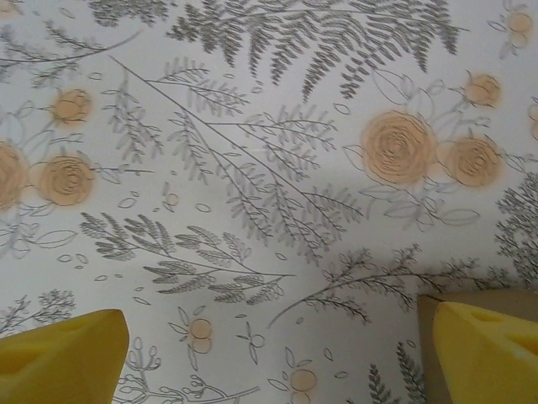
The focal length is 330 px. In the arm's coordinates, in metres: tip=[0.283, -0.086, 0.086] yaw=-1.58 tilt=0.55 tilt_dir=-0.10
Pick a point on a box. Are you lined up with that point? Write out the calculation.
Box: pixel (518, 303)
Going straight down, the gripper lands at: (269, 283)
Gap right in the image ≈ 0.126 m
Gap up in the image ≈ -0.012 m
Image right, in the arm's axes = (cos(yaw), sin(yaw)) = (cos(-1.58), sin(-1.58)) = (-0.009, -1.000)
Image up, in the arm's axes = (-sin(yaw), cos(yaw)) = (1.000, -0.009)
Move = gap right × image right + gap up × image up = 0.126 × (-0.009, -1.000) + (-0.012) × (1.000, -0.009) = (-0.013, -0.126) m
Goal = tip + move = (0.283, -0.086) + (-0.013, -0.126) = (0.270, -0.212) m
Length of the move = √((-0.013)² + (-0.126)²) = 0.127 m
Lined up (within 0.02 m)? 0.127 ≥ 0.02, so no
